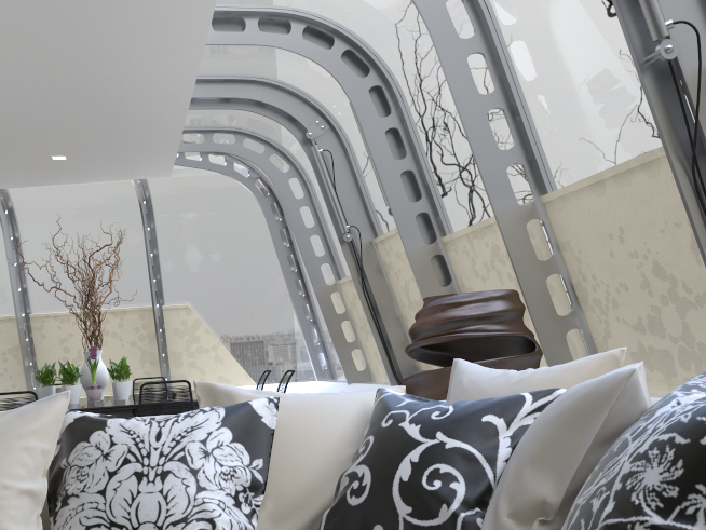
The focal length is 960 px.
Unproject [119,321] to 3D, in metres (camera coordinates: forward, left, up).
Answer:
(11.02, 2.70, -0.65)

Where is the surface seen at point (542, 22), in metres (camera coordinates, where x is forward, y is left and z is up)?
(4.42, -0.86, 1.10)

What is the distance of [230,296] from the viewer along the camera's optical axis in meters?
11.1

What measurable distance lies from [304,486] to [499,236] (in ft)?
10.9

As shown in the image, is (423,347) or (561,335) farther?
(561,335)

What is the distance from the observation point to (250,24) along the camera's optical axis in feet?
20.4

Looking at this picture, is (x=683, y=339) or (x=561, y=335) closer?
(x=683, y=339)

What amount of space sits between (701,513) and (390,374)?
21.3ft

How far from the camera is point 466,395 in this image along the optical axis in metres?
2.55

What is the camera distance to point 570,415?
69.0 inches

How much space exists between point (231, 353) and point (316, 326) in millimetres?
1060

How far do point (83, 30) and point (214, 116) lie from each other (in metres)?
3.37

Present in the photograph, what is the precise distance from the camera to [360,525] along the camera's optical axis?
6.99 ft

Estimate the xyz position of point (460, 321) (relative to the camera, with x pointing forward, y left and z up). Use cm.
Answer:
(384, -43, -23)

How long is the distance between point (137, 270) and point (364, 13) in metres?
5.87

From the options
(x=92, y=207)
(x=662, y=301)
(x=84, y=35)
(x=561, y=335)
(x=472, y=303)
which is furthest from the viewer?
(x=92, y=207)

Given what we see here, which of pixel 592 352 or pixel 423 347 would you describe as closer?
pixel 423 347

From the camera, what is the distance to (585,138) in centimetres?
440

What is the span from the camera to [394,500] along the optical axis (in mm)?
2093

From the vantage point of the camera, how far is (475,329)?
12.5ft

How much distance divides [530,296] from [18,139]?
4.73m

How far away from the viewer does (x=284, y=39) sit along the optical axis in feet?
20.5

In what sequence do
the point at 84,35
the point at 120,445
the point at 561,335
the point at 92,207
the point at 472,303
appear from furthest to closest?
the point at 92,207
the point at 84,35
the point at 561,335
the point at 472,303
the point at 120,445
